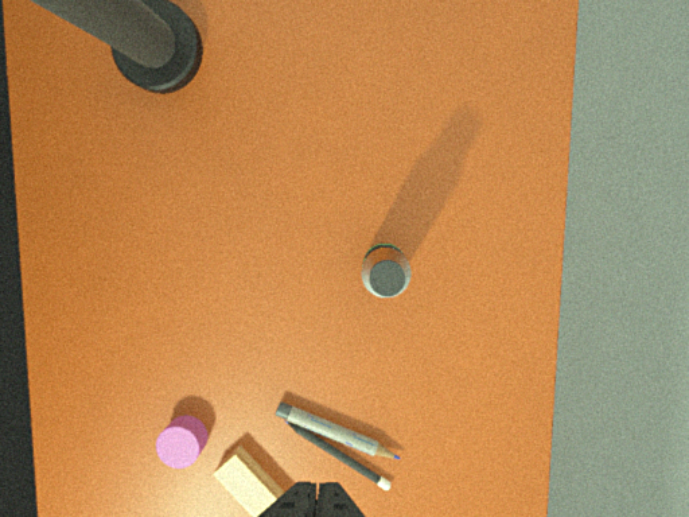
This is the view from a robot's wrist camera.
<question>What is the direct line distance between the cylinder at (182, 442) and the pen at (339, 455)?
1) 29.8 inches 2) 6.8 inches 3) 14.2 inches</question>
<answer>2)</answer>
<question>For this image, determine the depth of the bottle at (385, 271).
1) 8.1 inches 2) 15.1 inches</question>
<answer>2)</answer>
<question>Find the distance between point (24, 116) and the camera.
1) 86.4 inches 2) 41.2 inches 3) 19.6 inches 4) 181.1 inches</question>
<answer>3)</answer>
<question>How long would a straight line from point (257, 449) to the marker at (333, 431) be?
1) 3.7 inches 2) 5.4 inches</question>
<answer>1)</answer>
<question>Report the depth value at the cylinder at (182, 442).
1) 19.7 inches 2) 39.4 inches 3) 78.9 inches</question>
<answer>1)</answer>
